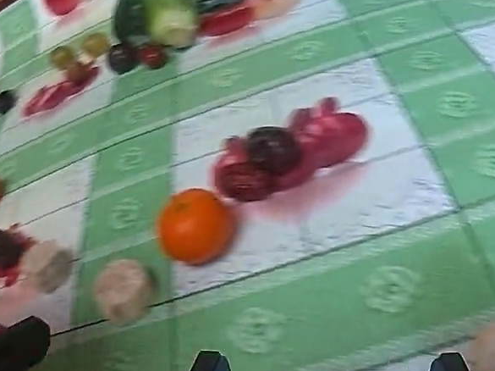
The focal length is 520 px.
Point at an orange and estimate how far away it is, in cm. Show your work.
Location: (198, 224)
Opposite edges: (167, 201), (223, 253)
Span in the image = √((223 - 167)² + (253 - 201)²) = 76 px
Real span ≈ 3.5 cm
Distance = focal length · real span / span in the image = 520 · 3.5 / 76 = 23.9 cm
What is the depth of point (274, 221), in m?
0.246
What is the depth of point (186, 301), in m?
0.229
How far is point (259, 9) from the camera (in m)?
0.409
